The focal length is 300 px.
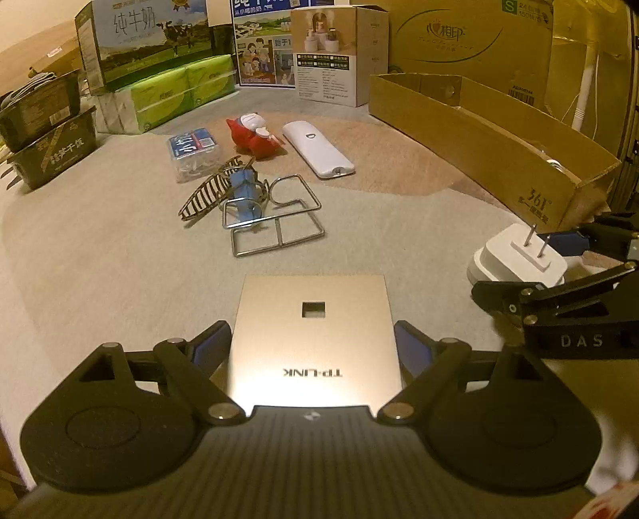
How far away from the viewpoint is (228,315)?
17.1cm

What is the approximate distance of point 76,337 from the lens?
154 millimetres

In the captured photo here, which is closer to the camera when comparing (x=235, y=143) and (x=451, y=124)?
(x=451, y=124)

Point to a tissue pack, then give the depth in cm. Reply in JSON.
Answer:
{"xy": [159, 98], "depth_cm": 43.5}

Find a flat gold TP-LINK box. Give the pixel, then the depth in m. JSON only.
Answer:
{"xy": [314, 339], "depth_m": 0.134}

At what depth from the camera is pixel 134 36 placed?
37.3cm

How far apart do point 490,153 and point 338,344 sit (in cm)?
23.9

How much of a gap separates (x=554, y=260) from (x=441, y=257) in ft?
0.277

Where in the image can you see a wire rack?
[272,216]

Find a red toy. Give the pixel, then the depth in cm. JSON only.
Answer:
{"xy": [254, 134], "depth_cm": 30.2}

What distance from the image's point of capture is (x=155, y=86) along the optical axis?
416 mm

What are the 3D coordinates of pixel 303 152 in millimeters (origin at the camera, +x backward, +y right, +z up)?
(-308, -9, 108)

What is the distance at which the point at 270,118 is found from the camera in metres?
0.424

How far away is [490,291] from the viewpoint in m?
0.155

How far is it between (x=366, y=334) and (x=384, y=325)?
1.0 cm

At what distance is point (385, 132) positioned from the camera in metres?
0.369

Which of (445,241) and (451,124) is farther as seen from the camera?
(451,124)

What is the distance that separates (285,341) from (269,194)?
157 millimetres

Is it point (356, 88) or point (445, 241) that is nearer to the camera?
point (445, 241)

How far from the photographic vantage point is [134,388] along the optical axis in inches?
2.38

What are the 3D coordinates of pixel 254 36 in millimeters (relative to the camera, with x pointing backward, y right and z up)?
(-525, -127, 481)
